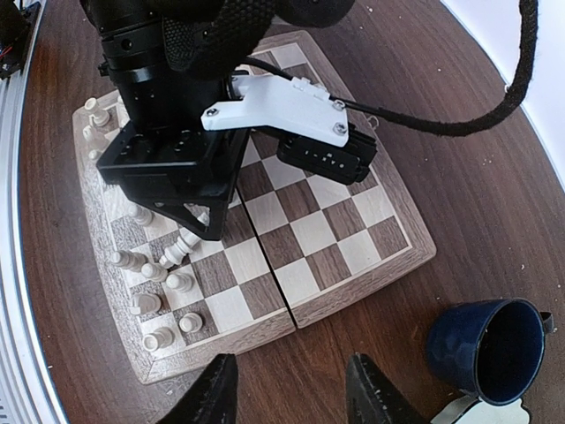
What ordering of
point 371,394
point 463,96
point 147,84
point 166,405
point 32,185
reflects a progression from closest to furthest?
point 371,394 → point 147,84 → point 166,405 → point 32,185 → point 463,96

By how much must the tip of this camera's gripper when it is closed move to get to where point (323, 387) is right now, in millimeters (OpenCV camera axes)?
(31, 104, 142)

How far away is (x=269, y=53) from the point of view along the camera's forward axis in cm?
29.6

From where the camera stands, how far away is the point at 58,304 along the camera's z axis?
0.231 meters

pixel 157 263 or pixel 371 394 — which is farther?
pixel 157 263

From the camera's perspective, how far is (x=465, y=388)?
0.184 metres

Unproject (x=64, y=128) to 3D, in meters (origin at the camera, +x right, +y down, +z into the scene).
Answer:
(-0.267, -0.097, 0.282)

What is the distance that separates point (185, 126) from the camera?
0.141 metres

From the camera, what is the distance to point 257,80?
15.8 centimetres

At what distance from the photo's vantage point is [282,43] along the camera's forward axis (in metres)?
0.302

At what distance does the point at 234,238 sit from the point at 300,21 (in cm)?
19.2

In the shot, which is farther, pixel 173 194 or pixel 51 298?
pixel 51 298

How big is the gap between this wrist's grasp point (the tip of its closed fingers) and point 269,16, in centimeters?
10.7

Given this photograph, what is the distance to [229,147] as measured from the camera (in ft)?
0.507

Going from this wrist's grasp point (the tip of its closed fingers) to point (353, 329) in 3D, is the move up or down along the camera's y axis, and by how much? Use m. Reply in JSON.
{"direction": "down", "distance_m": 0.053}

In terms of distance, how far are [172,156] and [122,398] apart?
0.243m

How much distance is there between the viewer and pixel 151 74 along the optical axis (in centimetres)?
11.6

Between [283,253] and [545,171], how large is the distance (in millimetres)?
399

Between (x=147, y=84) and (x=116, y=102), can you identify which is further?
(x=116, y=102)

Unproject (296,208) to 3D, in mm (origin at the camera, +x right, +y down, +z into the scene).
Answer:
(8, -1, 250)

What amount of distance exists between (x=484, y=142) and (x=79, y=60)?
55.4 centimetres

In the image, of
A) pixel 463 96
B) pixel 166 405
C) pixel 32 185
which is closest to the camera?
pixel 166 405

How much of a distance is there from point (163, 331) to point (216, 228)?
0.097 m

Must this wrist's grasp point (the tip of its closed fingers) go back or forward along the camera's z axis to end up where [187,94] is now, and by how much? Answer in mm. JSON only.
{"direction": "forward", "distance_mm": 38}

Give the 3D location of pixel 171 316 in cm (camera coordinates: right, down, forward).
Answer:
(-9.3, 8.6, 21.8)

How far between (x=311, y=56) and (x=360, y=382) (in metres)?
0.312

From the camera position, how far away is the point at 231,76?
15.5cm
